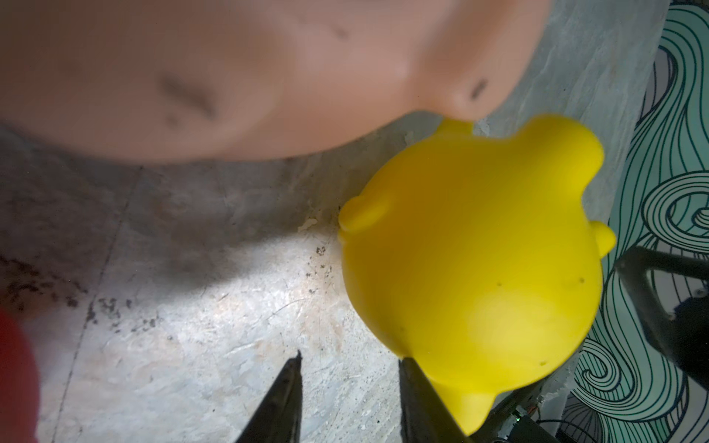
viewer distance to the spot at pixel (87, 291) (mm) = 95
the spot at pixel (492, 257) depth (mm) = 81
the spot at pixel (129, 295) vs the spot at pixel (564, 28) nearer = spot at pixel (129, 295)
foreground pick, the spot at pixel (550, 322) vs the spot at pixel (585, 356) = spot at pixel (550, 322)
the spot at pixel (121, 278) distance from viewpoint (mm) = 99
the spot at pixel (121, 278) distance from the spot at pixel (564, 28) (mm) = 352
